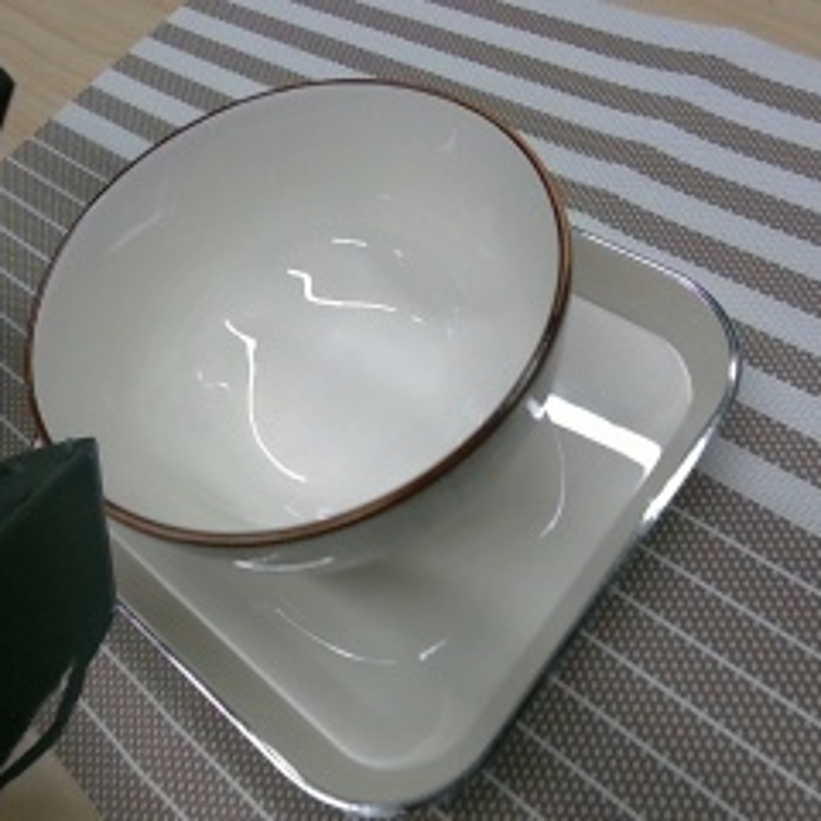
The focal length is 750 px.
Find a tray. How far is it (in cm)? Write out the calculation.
Location: (371, 665)
Endpoints: (214, 700), (738, 370)
Size in pixels = sqrt((738 - 214)^2 + (700 - 370)^2) = 619 px
Physical size ≈ 15.2 cm
Depth = focal length * physical size / size in pixels = 750 * 15.2 / 619 = 18.4 cm
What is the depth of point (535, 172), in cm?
15.5
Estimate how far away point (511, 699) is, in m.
0.165
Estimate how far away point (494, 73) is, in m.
0.273
